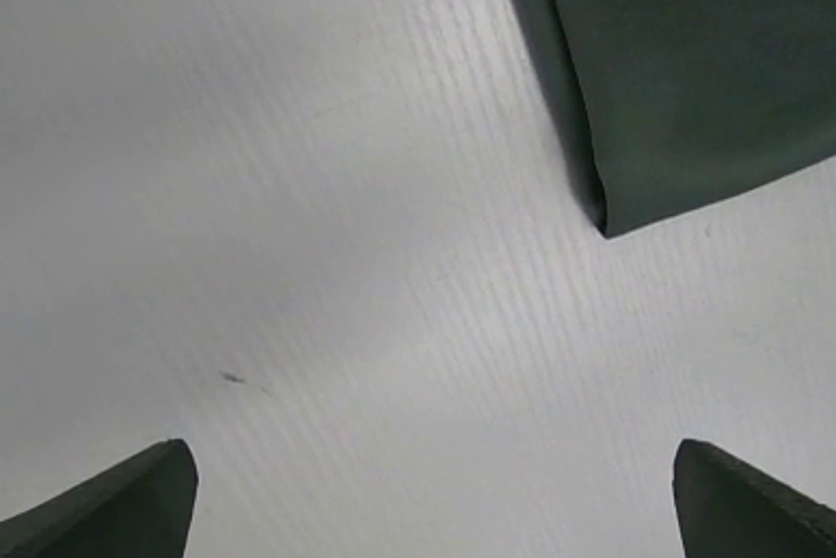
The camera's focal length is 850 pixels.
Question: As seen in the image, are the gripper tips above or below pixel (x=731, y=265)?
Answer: The gripper tips appear below pixel (x=731, y=265) in the image.

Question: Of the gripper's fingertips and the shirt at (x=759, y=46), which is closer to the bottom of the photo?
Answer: The gripper's fingertips are closer to the bottom edge than the shirt at (x=759, y=46).

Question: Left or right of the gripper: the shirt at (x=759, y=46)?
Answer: Confirmed: right.

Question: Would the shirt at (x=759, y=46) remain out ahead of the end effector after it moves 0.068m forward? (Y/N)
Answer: Y

